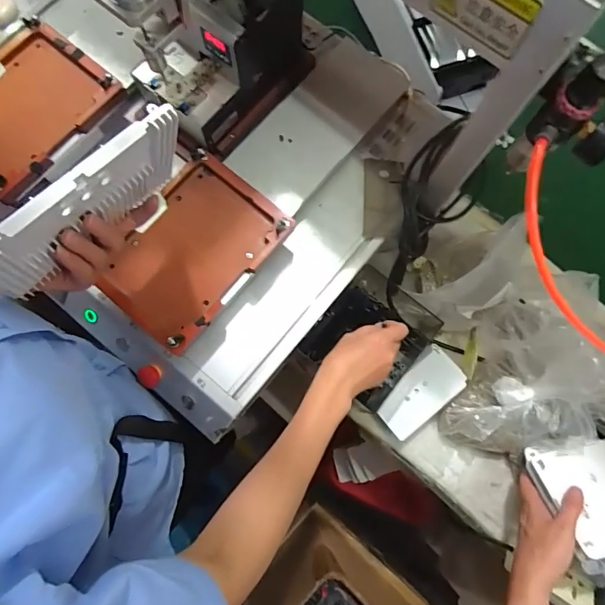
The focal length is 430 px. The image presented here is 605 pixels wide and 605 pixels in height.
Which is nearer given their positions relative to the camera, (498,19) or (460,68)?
(498,19)

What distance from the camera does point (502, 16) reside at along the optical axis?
0.313 m

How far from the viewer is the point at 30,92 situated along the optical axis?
57.5 cm

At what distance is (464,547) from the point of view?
1.178 metres

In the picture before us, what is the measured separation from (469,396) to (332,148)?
0.433 m

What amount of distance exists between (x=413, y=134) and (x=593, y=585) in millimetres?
709

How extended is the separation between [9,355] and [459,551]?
127.2 centimetres

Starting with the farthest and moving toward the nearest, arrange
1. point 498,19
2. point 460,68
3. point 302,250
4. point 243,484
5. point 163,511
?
point 460,68 → point 302,250 → point 163,511 → point 243,484 → point 498,19

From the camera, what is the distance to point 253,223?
0.541 meters

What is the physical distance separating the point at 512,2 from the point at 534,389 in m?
0.521

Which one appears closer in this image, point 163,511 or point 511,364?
point 163,511

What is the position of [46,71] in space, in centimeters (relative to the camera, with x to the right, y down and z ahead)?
(-34.6, -31.2, 57.7)

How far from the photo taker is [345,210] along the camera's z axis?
0.602 m

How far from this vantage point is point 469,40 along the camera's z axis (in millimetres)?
356

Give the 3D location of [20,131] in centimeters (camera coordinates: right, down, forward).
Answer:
(-37.2, -22.6, 56.4)

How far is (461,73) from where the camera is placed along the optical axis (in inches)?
29.77

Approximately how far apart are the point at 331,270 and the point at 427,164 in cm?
19.7

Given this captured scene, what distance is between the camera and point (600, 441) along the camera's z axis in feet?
1.991

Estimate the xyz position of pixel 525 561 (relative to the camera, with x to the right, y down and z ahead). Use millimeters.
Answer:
(267, 310, 512)

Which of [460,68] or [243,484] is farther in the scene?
[460,68]

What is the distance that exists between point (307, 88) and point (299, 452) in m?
0.509

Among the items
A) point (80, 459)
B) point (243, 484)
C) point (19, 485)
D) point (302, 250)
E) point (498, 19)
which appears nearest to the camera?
point (19, 485)

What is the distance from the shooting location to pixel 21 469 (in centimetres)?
24.1
